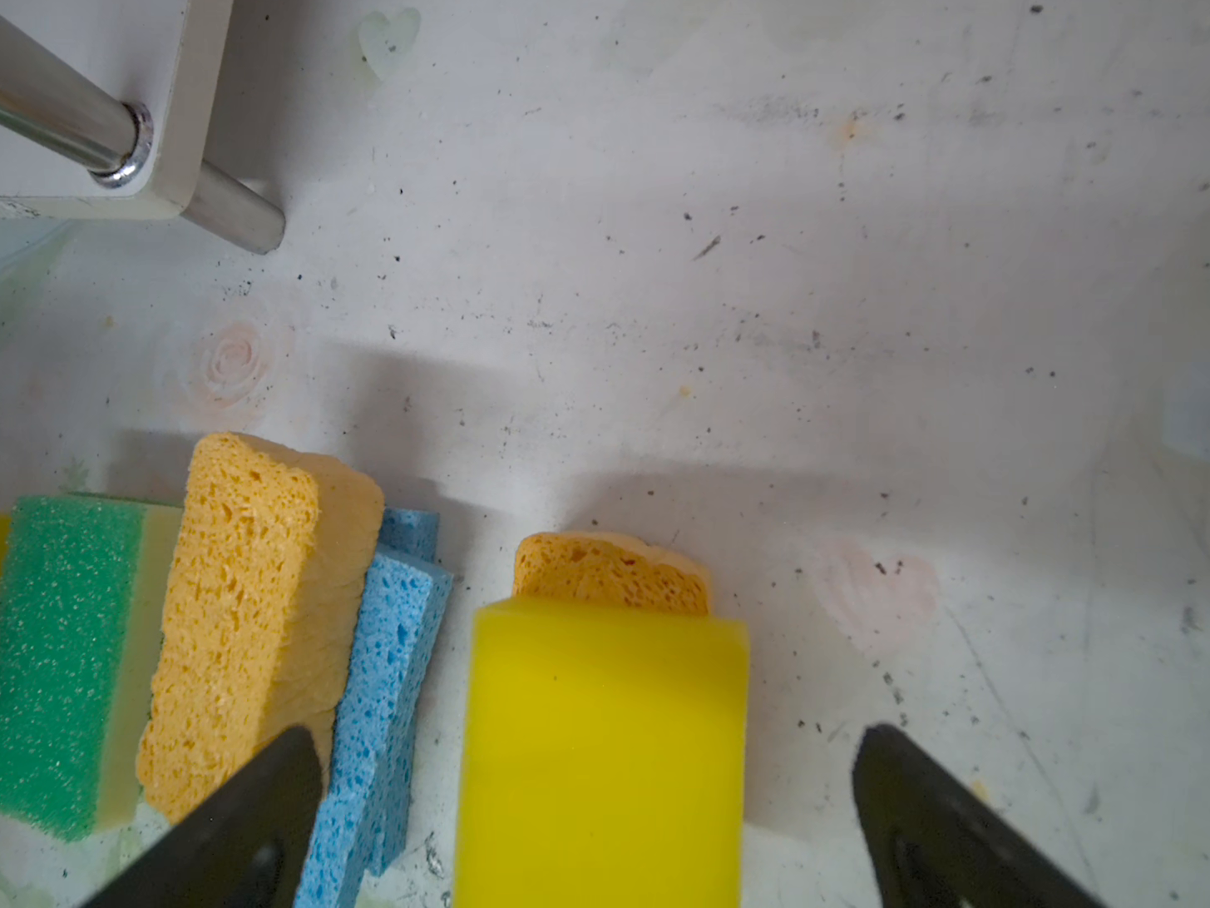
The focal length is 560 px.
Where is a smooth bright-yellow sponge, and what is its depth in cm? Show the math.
Pixel: (605, 718)
Endpoints: (464, 751), (742, 762)
Size in pixels = sqrt((742 - 464)**2 + (762 - 751)**2) = 278 px
Actual size ~ 6.9 cm
Depth = focal length * actual size / size in pixels = 560 * 6.9 / 278 = 13.9 cm
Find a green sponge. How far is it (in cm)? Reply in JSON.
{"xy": [73, 642], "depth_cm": 21.3}
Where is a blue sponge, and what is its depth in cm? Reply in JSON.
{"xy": [362, 822], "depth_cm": 18.7}
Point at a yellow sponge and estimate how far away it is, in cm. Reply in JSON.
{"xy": [283, 510], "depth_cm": 17.1}
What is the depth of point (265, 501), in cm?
17.4
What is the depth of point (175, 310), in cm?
27.7
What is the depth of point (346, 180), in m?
0.256
